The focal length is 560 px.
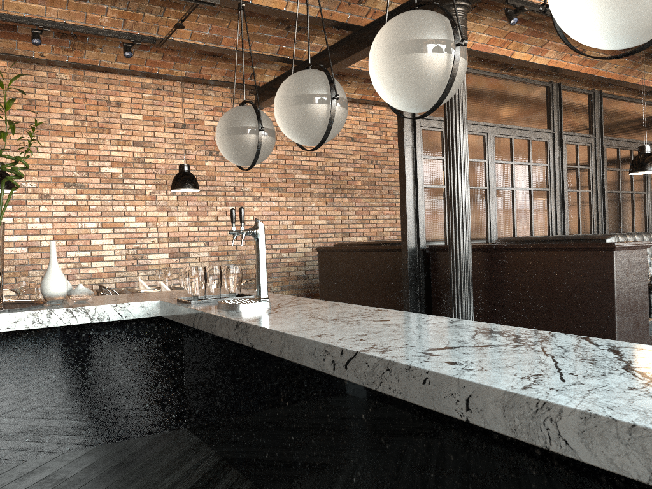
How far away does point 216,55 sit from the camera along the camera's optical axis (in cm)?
734

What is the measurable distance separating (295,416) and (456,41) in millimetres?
1658

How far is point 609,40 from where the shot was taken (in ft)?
4.33

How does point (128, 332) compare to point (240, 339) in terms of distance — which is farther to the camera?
point (128, 332)

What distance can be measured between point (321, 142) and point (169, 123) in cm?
584

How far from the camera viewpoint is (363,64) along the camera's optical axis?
293 inches

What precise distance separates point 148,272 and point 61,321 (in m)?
4.46

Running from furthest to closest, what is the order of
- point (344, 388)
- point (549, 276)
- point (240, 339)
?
point (549, 276), point (240, 339), point (344, 388)

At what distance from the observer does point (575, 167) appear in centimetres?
716

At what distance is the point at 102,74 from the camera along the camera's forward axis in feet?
24.1

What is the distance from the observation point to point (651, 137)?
26.7 feet

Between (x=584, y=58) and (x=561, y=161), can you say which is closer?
(x=561, y=161)

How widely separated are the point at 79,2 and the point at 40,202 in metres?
2.60

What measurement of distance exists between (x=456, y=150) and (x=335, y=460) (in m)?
3.36

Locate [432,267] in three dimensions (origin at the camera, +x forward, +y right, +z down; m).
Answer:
(5.66, 1.07, 0.23)

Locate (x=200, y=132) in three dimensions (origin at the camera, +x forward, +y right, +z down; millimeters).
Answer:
(8032, -1789, -1599)

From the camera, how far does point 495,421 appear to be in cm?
126

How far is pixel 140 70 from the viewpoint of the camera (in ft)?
23.7

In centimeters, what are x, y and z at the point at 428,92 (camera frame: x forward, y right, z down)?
(185, 34, -50)

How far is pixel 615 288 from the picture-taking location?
4044 mm

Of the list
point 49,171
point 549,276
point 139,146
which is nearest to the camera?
point 549,276

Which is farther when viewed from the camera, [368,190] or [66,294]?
[368,190]

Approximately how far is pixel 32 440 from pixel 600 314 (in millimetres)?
3893
